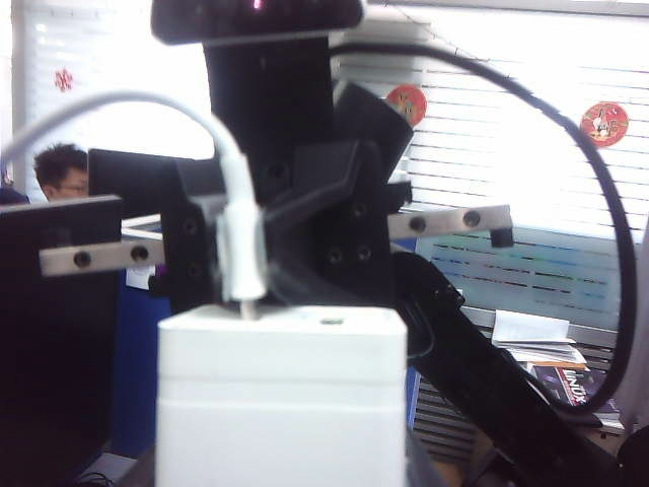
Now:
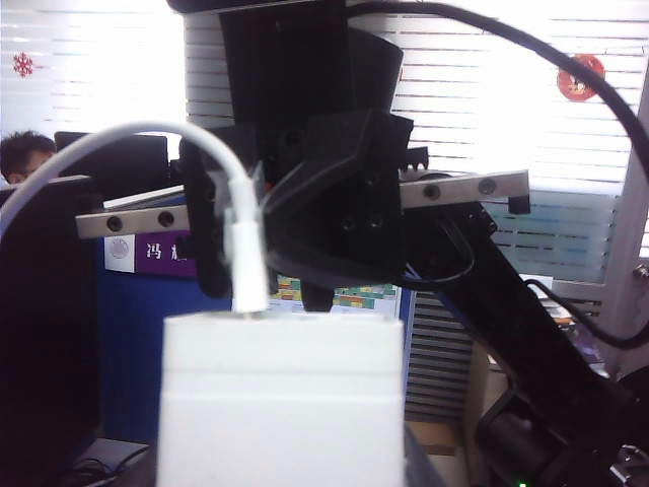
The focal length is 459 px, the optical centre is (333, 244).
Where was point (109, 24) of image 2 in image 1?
[148, 48]
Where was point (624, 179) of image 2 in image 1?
[645, 226]
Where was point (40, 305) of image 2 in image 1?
[63, 318]
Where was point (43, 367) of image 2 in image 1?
[60, 378]
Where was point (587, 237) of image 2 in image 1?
[605, 283]
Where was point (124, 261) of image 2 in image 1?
[144, 278]
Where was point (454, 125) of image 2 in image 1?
[475, 163]
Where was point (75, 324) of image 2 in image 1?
[94, 337]
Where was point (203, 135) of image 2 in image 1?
moved
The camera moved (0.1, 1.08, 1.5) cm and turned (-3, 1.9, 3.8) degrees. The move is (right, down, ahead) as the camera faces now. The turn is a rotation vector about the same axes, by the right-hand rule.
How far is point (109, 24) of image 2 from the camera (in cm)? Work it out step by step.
In image 1: (148, 48)
Lens distortion: small
Corrected for the turn = (148, 48) rotated by (3, -1.9, -3.8) degrees = (111, 30)
Parallax in y = 30 - 24 = 6 px, too small to triangulate
Depth by eye ≈ 159.0 cm
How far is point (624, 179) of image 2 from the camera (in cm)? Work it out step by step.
In image 1: (645, 226)
Lens distortion: small
Corrected for the turn = (645, 226) rotated by (3, -1.9, -3.8) degrees = (622, 183)
Parallax in y = 183 - 179 = 4 px, too small to triangulate
Depth by eye ≈ 140.6 cm
